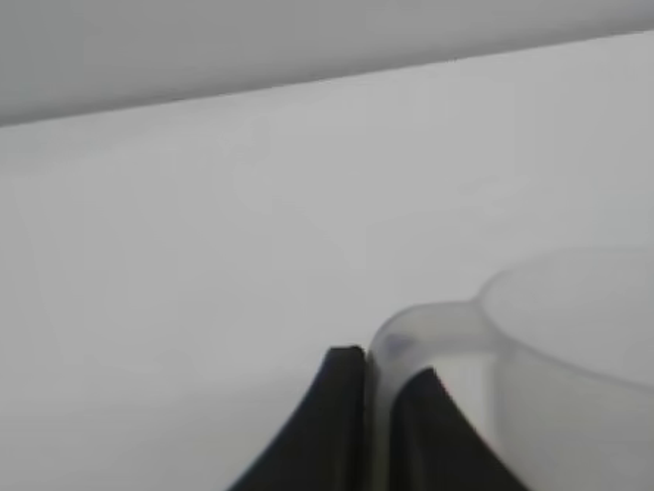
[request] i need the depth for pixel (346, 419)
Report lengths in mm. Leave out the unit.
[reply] 95
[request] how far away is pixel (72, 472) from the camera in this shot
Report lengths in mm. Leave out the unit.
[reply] 206
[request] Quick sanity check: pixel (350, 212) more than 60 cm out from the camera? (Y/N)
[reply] N
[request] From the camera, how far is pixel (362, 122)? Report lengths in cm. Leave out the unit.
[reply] 30.9
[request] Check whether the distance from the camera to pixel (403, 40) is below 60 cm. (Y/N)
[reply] Y
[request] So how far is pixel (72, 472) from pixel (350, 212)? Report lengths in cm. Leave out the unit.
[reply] 11.9
